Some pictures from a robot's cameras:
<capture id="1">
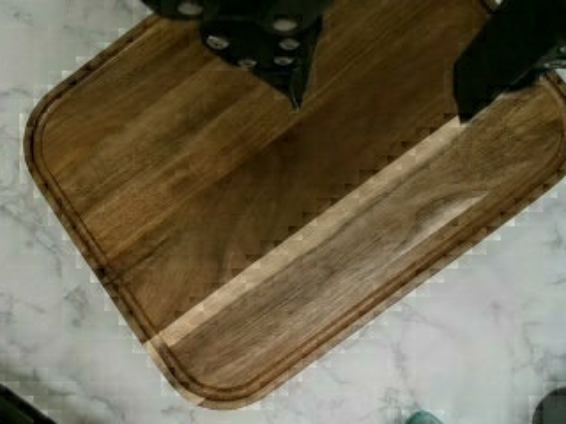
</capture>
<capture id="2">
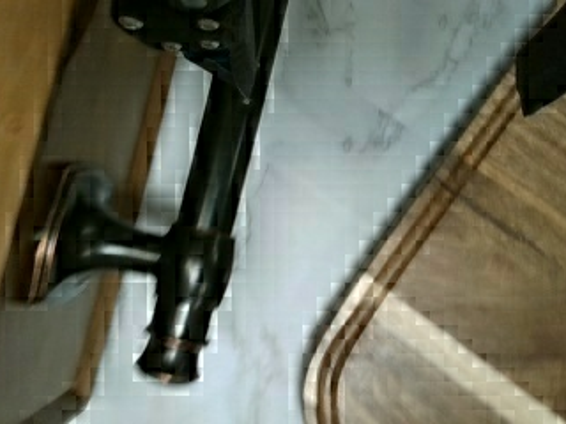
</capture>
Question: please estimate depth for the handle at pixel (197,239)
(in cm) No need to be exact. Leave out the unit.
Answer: 19

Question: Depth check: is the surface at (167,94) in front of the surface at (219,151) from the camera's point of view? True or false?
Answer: False.

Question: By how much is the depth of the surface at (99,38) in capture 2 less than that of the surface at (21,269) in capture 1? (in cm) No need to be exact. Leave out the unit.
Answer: 28

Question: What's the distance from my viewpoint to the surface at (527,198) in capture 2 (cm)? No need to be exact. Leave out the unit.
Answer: 26

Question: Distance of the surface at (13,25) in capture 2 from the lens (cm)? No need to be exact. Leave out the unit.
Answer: 16

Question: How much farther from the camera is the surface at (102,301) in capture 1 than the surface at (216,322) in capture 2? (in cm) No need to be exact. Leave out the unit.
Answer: 18

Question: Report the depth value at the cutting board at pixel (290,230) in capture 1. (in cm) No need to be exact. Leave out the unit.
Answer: 44

